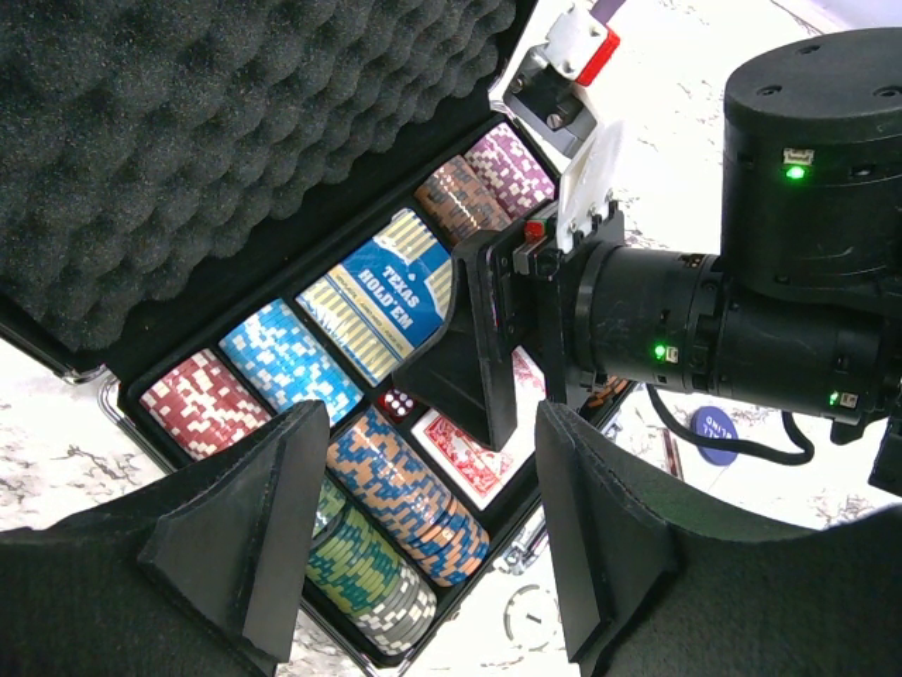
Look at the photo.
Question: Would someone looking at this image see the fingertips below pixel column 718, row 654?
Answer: No.

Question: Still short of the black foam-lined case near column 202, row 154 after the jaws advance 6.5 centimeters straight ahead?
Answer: Yes.

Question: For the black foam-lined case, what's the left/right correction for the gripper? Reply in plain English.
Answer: Roughly 8.9 centimeters left.

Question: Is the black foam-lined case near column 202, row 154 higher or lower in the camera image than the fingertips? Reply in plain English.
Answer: The black foam-lined case near column 202, row 154 is higher in the camera image.

